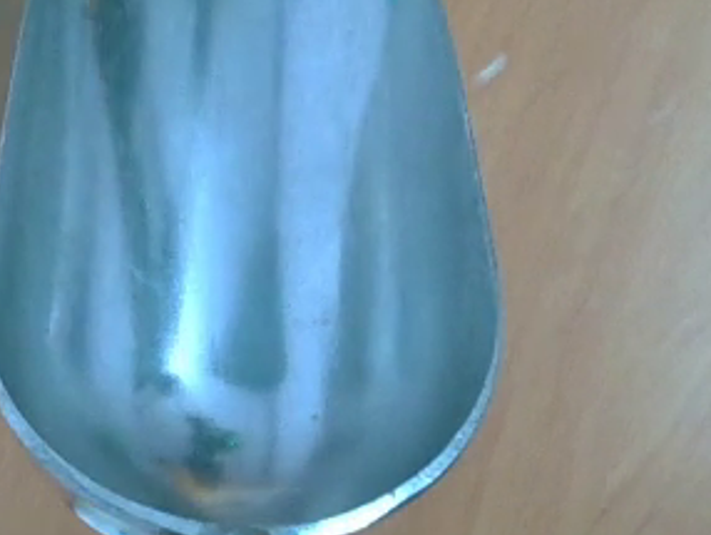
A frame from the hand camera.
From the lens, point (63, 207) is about 115 millimeters away.
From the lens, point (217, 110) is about 126 millimeters away.
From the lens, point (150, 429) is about 108 millimeters away.
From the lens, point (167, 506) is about 94 millimeters away.
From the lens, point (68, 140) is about 120 millimeters away.
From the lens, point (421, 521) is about 310 millimeters away.
